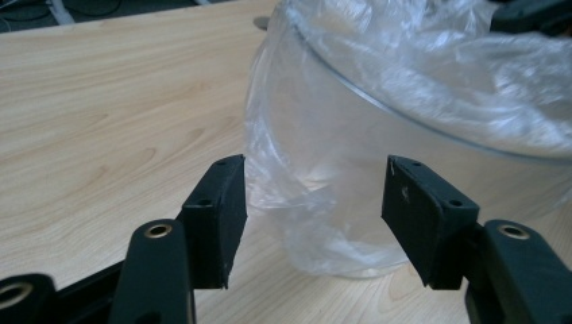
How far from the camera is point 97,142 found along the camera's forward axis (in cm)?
26.0

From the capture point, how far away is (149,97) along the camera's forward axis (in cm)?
30.8

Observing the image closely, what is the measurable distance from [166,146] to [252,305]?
161 millimetres

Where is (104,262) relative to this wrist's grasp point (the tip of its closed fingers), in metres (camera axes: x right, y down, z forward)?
(-0.135, 0.061, 0.087)

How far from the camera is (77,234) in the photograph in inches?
8.20

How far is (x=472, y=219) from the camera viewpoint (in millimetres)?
70

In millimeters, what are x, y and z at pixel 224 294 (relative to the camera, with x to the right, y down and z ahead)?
(-43, 92, 202)

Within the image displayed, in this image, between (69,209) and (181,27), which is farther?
(181,27)

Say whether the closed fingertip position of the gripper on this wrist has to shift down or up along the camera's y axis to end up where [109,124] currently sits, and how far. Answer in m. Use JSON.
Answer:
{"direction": "up", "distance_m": 0.043}

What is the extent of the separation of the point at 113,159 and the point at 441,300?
29.4 centimetres

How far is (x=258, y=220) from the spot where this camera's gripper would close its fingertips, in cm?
13.8

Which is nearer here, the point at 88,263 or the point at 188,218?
the point at 188,218

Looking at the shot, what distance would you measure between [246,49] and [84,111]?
214 millimetres

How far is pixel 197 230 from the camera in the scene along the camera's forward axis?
7.2 centimetres

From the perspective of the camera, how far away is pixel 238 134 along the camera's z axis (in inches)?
11.79

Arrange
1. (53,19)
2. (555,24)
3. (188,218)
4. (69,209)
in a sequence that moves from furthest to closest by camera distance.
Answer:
(53,19) > (69,209) > (555,24) > (188,218)

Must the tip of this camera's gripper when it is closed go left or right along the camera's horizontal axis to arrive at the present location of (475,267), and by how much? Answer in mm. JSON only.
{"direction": "right", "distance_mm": 34}

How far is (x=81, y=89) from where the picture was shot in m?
0.297

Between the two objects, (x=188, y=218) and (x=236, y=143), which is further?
(x=236, y=143)

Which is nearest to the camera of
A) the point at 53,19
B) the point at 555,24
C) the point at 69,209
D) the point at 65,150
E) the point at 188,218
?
the point at 188,218

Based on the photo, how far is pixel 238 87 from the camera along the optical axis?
347 millimetres

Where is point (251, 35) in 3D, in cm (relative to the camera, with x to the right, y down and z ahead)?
(-5.1, -18.6, 42.8)

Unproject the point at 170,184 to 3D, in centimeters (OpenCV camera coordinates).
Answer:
(-9.8, 1.8, 24.8)

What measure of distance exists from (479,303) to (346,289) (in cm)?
16.9

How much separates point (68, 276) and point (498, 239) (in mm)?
236

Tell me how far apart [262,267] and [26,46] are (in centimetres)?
35.5

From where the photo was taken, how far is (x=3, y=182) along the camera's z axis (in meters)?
0.222
